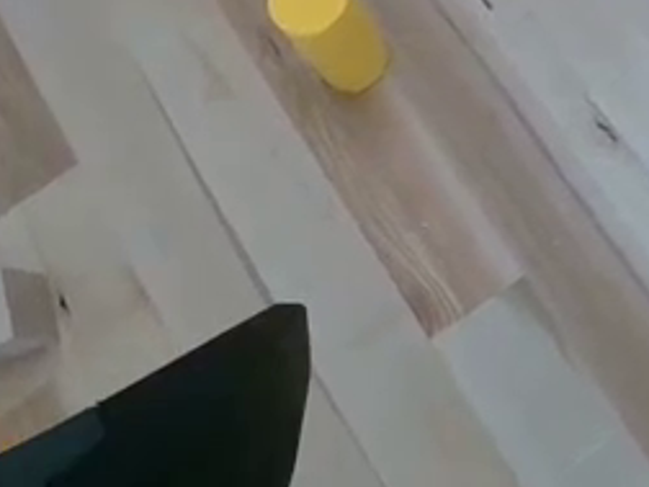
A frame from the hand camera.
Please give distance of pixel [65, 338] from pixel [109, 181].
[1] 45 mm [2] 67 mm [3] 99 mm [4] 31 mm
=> [2] 67 mm
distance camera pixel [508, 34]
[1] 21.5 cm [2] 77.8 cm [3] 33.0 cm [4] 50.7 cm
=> [3] 33.0 cm
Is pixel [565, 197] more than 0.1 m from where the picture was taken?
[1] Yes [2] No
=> [1] Yes
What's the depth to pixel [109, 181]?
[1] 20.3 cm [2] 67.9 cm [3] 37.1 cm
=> [3] 37.1 cm
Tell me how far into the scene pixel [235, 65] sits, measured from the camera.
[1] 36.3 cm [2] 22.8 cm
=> [1] 36.3 cm
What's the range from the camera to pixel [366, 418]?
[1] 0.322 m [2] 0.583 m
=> [1] 0.322 m
